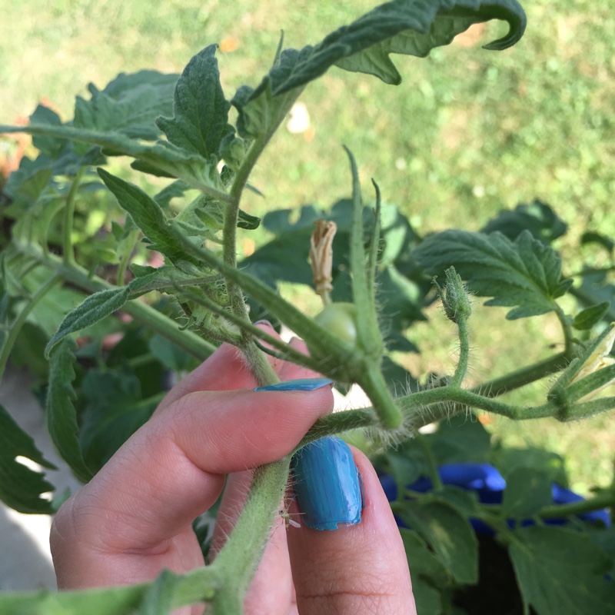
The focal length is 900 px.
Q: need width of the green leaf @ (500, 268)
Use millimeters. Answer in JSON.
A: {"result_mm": 18}
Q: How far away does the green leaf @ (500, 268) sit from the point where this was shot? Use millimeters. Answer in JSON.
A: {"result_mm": 200}
